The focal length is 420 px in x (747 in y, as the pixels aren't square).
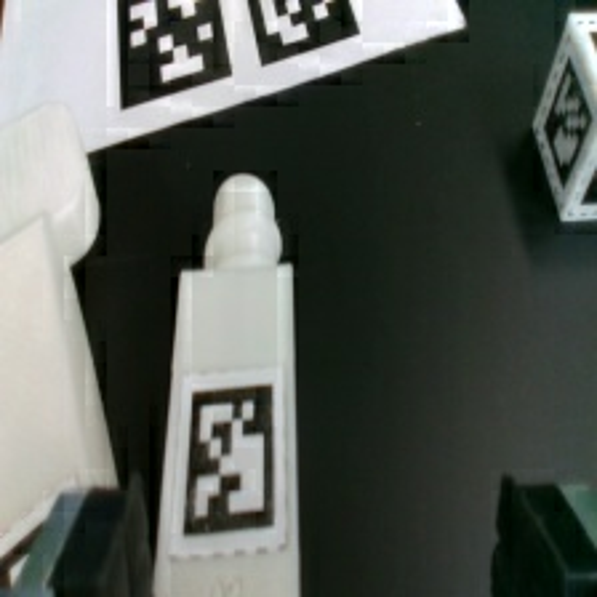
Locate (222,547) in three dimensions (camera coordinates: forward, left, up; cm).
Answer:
(9.0, 1.7, -3.1)

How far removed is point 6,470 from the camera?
10.3 centimetres

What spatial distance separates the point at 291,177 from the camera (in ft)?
0.56

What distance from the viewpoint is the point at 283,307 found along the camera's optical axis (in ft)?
0.36

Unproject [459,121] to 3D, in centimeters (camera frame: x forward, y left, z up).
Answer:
(18.1, -6.7, 4.2)

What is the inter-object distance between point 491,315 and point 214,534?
0.346 ft

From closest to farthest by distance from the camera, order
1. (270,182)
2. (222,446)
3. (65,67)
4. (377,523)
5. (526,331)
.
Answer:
(222,446), (377,523), (526,331), (270,182), (65,67)

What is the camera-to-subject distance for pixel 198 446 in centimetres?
9.8

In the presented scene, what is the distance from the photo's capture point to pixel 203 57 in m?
0.19

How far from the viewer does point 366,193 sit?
6.56 inches

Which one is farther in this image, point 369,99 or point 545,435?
point 369,99

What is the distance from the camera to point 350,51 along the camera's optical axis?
0.645 ft

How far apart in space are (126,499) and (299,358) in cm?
7.3

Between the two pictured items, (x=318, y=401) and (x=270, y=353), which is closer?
(x=270, y=353)

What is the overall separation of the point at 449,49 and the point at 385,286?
8.7 cm

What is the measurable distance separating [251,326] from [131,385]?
53mm

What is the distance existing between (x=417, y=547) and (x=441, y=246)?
0.215ft

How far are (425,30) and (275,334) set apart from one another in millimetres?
139

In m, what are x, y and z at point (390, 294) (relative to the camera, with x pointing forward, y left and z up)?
(0.150, -0.031, 0.000)

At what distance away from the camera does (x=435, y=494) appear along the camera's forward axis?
0.415 ft

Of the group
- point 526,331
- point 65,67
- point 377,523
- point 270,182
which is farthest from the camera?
point 65,67

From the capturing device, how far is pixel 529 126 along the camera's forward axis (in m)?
0.18
